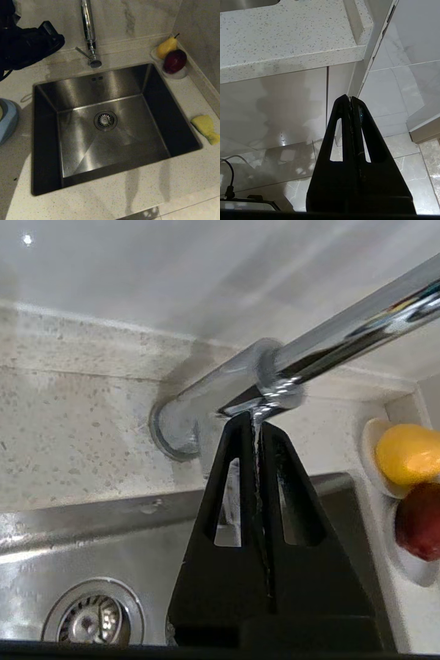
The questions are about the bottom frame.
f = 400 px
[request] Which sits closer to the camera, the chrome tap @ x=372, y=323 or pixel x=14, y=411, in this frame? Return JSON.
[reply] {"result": "chrome tap @ x=372, y=323"}
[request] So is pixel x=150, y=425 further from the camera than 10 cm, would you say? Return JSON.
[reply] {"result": true}
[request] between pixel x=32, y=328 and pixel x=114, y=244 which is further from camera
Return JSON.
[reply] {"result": "pixel x=32, y=328"}
